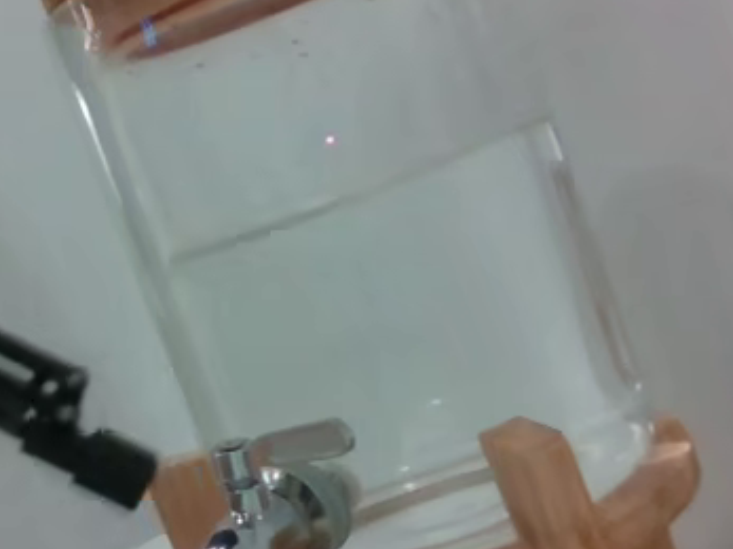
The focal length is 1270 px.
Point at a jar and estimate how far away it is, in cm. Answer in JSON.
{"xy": [303, 68], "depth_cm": 38.9}
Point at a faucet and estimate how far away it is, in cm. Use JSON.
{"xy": [292, 501], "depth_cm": 41.5}
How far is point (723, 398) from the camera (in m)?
0.560
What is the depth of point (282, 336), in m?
0.413
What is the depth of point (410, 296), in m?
0.400
